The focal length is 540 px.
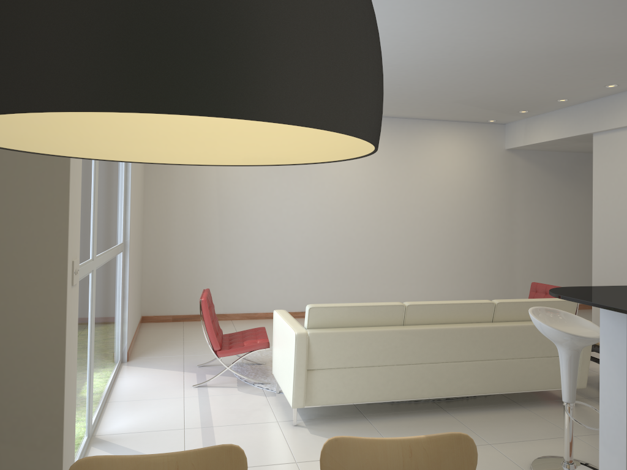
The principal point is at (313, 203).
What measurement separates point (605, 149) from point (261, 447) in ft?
19.5

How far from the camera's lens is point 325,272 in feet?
27.8

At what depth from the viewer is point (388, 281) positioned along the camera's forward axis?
8.70m

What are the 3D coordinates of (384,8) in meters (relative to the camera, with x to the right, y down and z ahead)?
(0.54, -1.49, 4.16)

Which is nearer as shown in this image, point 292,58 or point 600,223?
point 292,58

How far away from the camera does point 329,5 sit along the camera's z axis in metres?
0.60

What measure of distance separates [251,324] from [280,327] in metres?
3.45

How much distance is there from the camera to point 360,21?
0.65m

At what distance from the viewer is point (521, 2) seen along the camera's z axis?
158 inches

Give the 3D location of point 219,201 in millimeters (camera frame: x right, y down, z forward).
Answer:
(-1403, -20, 8090)

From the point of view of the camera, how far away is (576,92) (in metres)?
6.82

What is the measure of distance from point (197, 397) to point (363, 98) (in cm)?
456

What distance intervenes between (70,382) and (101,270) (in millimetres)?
2055

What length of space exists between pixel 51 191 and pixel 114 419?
2.68m

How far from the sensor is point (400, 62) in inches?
221

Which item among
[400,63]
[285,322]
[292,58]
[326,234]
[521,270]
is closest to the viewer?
[292,58]

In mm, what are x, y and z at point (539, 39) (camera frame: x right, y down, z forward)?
(2015, -1457, 4827)

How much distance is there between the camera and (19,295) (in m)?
2.15

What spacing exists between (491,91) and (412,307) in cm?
375

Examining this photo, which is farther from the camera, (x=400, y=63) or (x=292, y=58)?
(x=400, y=63)

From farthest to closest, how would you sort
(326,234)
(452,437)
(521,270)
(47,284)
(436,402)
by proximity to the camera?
(521,270), (326,234), (436,402), (47,284), (452,437)

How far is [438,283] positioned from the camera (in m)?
8.91

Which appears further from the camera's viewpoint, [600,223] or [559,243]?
[559,243]
